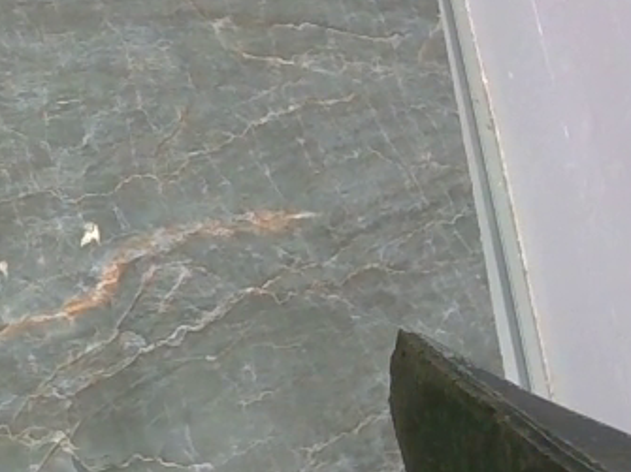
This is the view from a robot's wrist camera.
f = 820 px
Input: How far is the spot at x=509, y=331 from me, looking through this camera (millimeters)?
Output: around 392 millimetres
Input: Find the distance between the spot at x=603, y=333 and the camera. I need it in millimeters.
Output: around 399 millimetres
Input: For this image, determine the depth of the spot at x=571, y=46. I need it in millimeters.
Output: around 428 millimetres
Input: The spot at x=23, y=401 is it farther from camera than the spot at x=539, y=241?
Output: no
Input: Say whether the spot at x=42, y=106 is located less than 200 millimetres from the camera that shot this.
Output: no
Input: From the camera, how far is the spot at x=166, y=401 (millimeters)?
Output: around 310 millimetres
